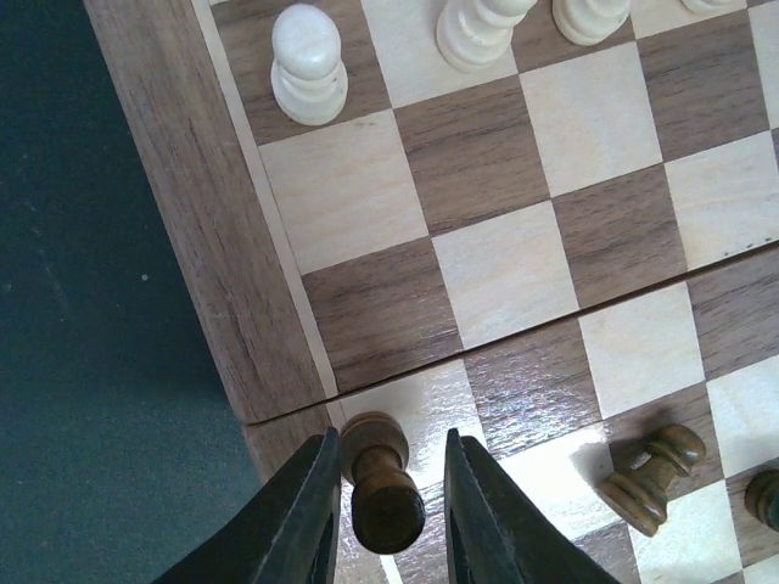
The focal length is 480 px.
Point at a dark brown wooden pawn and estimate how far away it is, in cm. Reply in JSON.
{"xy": [634, 493], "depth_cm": 11.2}
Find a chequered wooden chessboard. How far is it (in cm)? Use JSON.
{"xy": [499, 228], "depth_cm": 11.2}
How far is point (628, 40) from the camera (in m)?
0.112
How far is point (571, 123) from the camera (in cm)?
11.2
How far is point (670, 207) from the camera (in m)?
0.118
